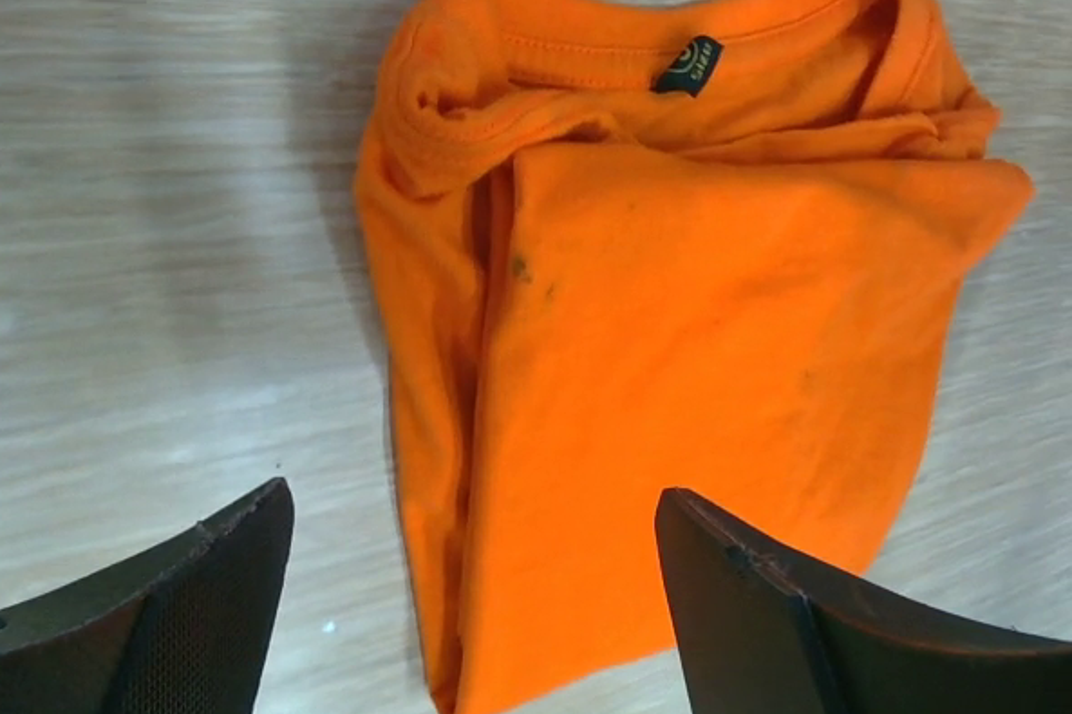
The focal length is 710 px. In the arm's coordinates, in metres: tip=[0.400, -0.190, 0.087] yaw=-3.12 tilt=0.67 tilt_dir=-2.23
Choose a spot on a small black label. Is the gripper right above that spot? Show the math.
Small black label: pixel (693, 69)
Spot straight below the gripper: (374, 392)
Gap right in the image ≈ 0.092 m
Gap up in the image ≈ 0.089 m
Image right, in the arm's axes = (cos(yaw), sin(yaw)) = (cos(-3.12), sin(-3.12)) = (-1.000, -0.022)
Image up, in the arm's axes = (-sin(yaw), cos(yaw)) = (0.022, -1.000)
Move = gap right · image right + gap up · image up = 0.092 · (-1.000, -0.022) + 0.089 · (0.022, -1.000) = (-0.090, -0.091) m
New position = tip + move = (0.400, -0.190) + (-0.090, -0.091) = (0.310, -0.281) m
Distance to move = √((-0.090)² + (-0.091)²) = 0.128 m
Lined up (within 0.02 m)? 0.128 ≥ 0.02, so no
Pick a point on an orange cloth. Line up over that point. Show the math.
Orange cloth: pixel (644, 291)
Spot straight below the gripper: (374, 392)
Gap right in the image ≈ 0.070 m
Gap up in the image ≈ 0.030 m
Image right, in the arm's axes = (cos(yaw), sin(yaw)) = (cos(-3.12), sin(-3.12)) = (-1.000, -0.022)
Image up, in the arm's axes = (-sin(yaw), cos(yaw)) = (0.022, -1.000)
Move = gap right · image right + gap up · image up = 0.070 · (-1.000, -0.022) + 0.030 · (0.022, -1.000) = (-0.069, -0.032) m
New position = tip + move = (0.400, -0.190) + (-0.069, -0.032) = (0.331, -0.222) m
Distance to move = √((-0.069)² + (-0.032)²) = 0.076 m
Lined up before the move (within 0.02 m)? 0.076 ≥ 0.02, so no
